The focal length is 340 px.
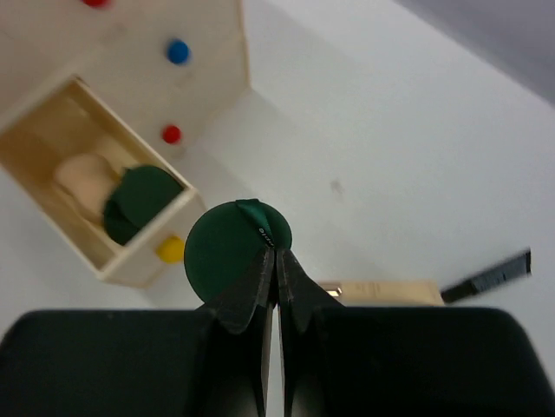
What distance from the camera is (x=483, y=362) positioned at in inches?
1.17

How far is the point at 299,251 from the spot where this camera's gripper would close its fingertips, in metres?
0.195

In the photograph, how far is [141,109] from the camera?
294 mm

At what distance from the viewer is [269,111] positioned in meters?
0.394

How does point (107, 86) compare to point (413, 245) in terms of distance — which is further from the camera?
point (413, 245)

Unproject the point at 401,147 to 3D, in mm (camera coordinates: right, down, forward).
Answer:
(142, -66, 378)

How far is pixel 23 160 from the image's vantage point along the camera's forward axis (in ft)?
0.827

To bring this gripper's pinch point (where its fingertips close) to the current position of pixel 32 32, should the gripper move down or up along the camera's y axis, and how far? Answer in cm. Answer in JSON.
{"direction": "up", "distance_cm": 11.7}

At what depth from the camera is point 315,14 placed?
1.451 ft

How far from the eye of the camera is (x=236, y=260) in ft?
0.472

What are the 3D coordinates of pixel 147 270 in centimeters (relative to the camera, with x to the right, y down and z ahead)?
(-8.6, 4.3, 23.1)

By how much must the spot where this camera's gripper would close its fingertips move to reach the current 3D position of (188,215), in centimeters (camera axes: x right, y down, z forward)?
(-5.4, -1.5, 6.7)

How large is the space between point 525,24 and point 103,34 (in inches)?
18.09

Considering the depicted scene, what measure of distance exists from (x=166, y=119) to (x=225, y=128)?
0.075 m

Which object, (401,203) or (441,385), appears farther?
(401,203)

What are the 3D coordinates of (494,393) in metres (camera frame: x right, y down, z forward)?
(0.018, 0.016, 0.028)

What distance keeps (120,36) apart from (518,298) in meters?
0.409

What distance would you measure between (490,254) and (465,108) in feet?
0.562

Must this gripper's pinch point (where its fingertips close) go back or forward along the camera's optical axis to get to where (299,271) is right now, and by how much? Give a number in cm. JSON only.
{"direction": "back", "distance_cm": 3.8}

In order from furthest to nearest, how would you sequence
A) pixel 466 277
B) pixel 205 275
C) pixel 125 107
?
pixel 466 277 → pixel 125 107 → pixel 205 275

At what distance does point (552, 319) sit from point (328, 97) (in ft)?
1.046

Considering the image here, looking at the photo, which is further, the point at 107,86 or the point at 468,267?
the point at 468,267

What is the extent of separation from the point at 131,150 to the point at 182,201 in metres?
0.090

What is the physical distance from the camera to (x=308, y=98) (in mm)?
399

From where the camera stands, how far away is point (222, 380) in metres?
0.046

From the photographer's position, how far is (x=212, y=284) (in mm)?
144

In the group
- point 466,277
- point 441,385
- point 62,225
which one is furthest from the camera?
point 466,277
